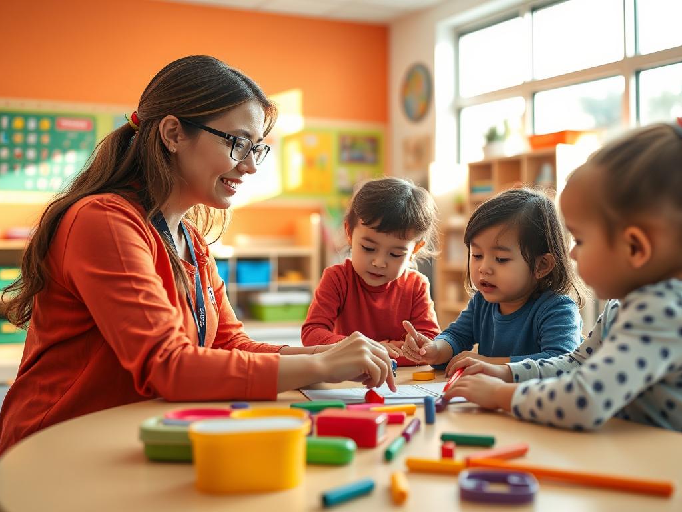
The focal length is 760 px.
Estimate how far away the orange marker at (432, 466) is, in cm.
78.9
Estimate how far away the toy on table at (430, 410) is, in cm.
100.7
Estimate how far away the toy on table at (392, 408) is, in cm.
104.0
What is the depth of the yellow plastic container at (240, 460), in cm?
73.7
